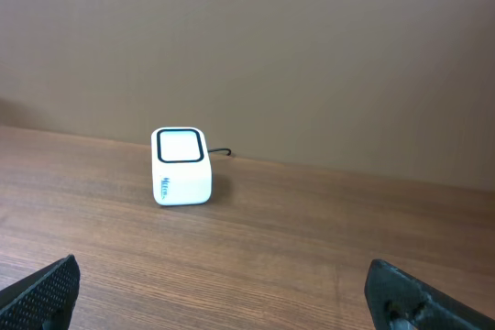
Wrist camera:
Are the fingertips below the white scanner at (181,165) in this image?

yes

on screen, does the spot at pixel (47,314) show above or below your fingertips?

below

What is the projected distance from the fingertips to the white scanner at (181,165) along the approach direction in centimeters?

~33.6 centimeters

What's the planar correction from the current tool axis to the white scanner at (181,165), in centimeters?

left: 6.4 centimeters, down: 11.7 centimeters

